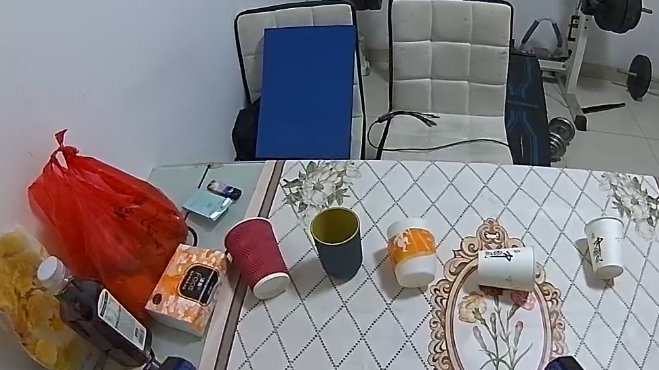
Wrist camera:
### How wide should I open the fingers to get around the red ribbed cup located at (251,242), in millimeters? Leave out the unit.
74

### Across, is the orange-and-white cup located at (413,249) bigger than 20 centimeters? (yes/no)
no

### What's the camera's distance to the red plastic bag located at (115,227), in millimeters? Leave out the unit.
587

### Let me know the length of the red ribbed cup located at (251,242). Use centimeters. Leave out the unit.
13.2

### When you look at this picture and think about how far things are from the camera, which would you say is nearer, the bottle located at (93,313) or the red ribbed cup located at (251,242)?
bottle

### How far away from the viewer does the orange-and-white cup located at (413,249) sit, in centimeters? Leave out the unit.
61.8

